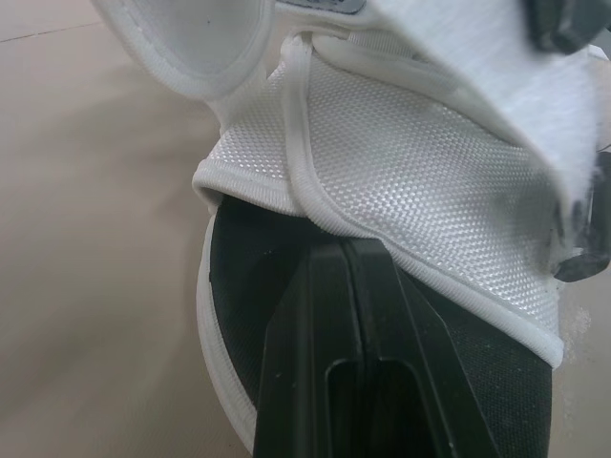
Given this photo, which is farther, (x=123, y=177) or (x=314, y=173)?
(x=123, y=177)

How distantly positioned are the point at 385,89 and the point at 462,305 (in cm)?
6.1

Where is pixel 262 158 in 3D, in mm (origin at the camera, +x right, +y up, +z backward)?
(-12, 18, -97)

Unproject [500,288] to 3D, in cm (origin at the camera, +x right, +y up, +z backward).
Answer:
(4.7, -1.5, -9.2)

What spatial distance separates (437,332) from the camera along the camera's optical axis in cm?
6.4

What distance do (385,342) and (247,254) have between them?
0.146 feet

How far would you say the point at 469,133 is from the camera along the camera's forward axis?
0.323 ft

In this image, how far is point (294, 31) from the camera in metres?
0.11

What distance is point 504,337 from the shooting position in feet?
0.30

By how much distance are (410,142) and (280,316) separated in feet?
0.19

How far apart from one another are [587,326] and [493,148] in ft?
0.21

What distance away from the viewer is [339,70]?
0.10m

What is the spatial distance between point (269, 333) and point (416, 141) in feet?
0.20

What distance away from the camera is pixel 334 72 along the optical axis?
4.13 inches

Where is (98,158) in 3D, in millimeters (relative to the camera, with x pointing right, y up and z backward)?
(-74, 24, -132)

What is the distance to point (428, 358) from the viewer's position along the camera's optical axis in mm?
59

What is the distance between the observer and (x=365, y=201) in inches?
3.45

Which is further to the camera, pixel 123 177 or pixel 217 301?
pixel 123 177

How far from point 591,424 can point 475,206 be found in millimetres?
61

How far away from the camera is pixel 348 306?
62mm
